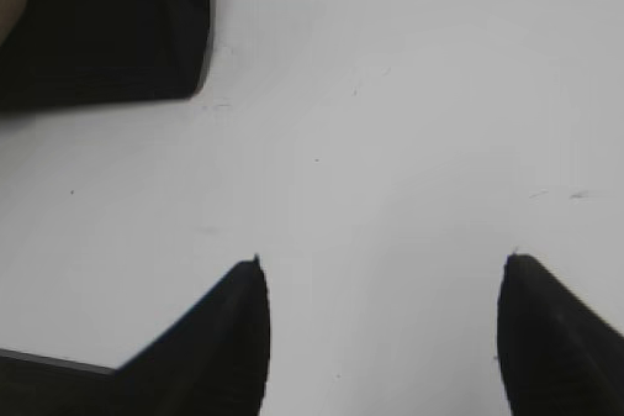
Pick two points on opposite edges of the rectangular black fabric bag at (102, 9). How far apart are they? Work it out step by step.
Real size ≈ 10.9 cm
Endpoints: (26, 9), (209, 9)
Size in the image = 209 − 26 = 183 px
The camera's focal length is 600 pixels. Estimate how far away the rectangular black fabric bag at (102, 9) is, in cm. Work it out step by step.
Depth = focal length × real size / size in the image = 600 × 10.9 / 183 = 35.7 cm
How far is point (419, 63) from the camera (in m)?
0.436
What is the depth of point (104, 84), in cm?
39.1
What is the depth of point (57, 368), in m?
0.319
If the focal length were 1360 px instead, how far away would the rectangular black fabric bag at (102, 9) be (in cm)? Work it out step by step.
Depth = focal length × real size / size in the image = 1360 × 10.9 / 183 = 81.0 cm
